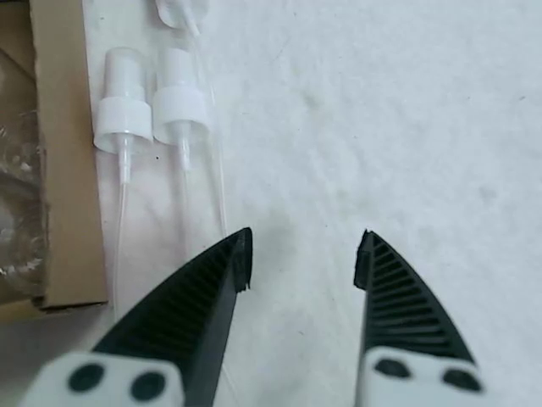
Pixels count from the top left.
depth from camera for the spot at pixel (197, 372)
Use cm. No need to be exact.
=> 8 centimetres
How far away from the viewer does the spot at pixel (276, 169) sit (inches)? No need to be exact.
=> 7 inches
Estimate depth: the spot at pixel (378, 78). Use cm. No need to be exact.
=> 19 centimetres
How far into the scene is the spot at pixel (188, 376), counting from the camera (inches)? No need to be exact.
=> 3 inches
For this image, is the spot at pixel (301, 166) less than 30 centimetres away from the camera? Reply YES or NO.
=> YES
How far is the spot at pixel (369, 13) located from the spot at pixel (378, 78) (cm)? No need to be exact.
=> 4 centimetres
